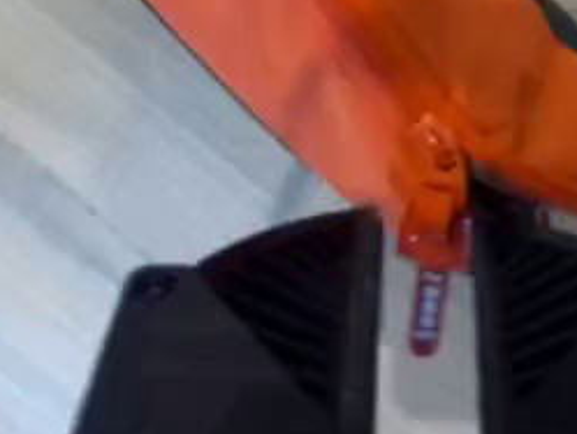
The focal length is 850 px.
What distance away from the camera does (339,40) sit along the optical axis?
20.7 cm

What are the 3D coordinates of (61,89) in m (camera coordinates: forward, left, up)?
(0.317, 0.080, 0.046)

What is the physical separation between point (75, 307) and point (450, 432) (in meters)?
0.145

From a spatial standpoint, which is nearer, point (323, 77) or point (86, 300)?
point (323, 77)

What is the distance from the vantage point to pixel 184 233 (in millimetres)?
314

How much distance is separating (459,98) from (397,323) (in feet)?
0.383

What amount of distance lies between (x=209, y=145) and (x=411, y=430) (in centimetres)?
12.4

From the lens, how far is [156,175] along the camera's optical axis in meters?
0.313

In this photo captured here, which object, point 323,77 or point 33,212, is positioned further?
point 33,212

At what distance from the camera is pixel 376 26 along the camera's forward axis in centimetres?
20.1

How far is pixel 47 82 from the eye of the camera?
0.318 m

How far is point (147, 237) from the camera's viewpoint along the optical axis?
318mm

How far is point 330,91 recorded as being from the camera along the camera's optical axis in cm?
21.6

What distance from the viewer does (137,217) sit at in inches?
12.52

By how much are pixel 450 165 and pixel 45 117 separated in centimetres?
17.5

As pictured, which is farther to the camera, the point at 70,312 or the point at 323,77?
the point at 70,312

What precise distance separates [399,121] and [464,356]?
0.389 feet

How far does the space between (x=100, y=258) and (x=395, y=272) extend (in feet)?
0.358

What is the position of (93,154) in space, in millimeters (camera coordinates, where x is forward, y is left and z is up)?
(318, 69, 23)

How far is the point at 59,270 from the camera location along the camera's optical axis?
33.1 cm

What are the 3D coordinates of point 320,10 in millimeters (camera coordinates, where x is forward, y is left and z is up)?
(207, -8, 51)
